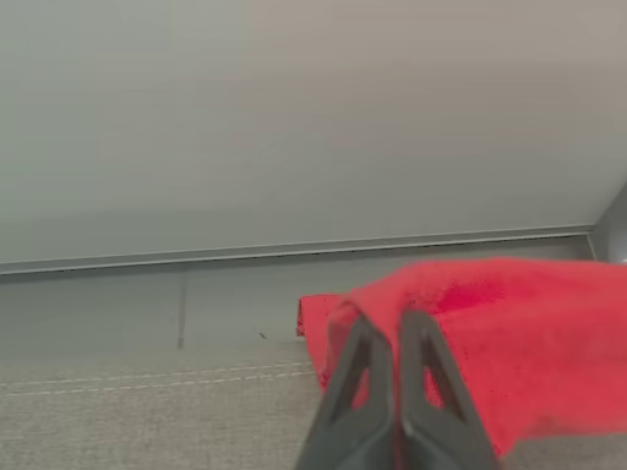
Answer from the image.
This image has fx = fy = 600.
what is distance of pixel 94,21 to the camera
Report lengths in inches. Approximately 14.3 inches.
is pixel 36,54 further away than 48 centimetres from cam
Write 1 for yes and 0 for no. 0
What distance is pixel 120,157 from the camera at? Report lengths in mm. Approximately 460 millimetres.
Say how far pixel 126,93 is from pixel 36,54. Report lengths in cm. Approximately 5.4 centimetres.
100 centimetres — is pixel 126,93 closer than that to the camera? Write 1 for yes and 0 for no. 1
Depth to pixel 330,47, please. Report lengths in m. Approximately 0.395 metres.
